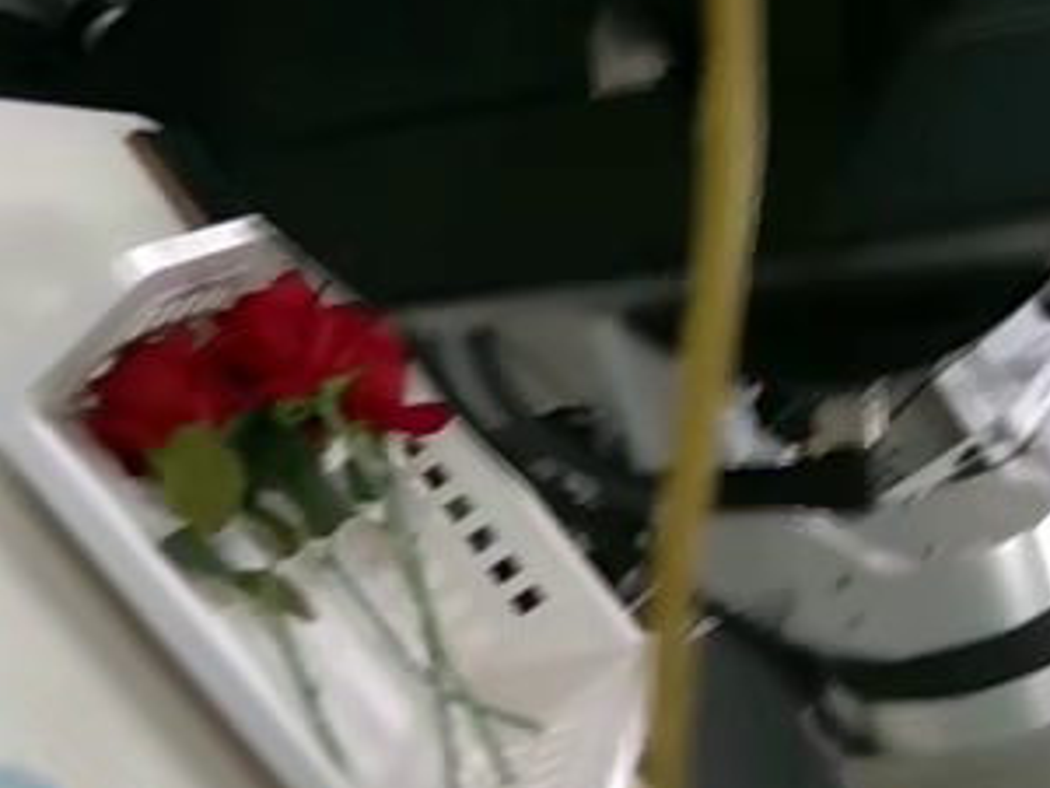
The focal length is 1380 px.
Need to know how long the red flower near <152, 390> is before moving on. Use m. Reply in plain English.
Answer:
The maximum extent of the red flower near <152, 390> is roughly 0.070 m.
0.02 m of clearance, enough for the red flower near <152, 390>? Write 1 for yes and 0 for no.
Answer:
0
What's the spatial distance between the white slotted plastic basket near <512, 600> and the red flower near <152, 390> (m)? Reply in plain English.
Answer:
As the crow flies, the white slotted plastic basket near <512, 600> to the red flower near <152, 390> is 0.290 m.
